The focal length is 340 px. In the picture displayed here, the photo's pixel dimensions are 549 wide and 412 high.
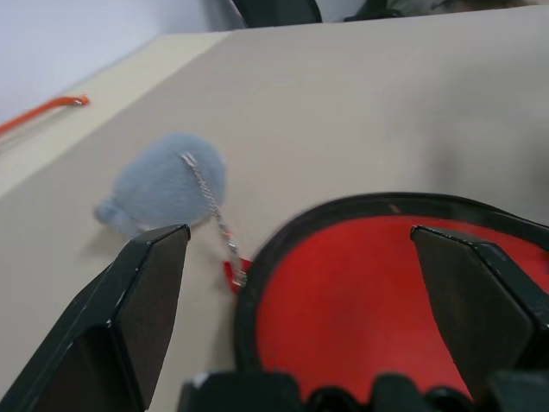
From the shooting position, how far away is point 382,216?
0.689ft

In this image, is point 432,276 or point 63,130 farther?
point 63,130

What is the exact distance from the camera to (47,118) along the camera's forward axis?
19.77 inches

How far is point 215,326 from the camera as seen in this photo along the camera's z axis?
194 mm

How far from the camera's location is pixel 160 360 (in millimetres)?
75

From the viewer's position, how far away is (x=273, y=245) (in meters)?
0.21

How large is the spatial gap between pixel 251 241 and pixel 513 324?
7.24 inches

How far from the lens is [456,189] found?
243 millimetres

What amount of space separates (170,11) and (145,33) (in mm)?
108

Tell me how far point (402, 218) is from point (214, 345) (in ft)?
0.43

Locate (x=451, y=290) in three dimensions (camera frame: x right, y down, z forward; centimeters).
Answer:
(4.3, 2.1, 8.2)

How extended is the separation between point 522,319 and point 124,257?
7.8 centimetres

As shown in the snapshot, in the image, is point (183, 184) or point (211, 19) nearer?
point (183, 184)

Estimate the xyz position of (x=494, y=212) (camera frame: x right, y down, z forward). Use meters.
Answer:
(0.120, 0.004, 0.186)

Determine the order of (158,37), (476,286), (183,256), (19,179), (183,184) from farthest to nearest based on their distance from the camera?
(158,37) → (19,179) → (183,184) → (183,256) → (476,286)

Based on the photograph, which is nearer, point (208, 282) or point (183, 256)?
point (183, 256)

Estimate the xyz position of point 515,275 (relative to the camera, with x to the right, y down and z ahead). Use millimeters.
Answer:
(49, 14, 68)

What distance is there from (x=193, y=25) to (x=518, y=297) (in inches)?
38.76

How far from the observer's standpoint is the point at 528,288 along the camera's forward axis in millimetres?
65

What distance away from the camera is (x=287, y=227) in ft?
0.71

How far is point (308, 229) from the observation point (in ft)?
0.70

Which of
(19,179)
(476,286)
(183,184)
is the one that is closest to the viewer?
(476,286)

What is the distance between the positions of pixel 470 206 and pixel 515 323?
14.7 centimetres
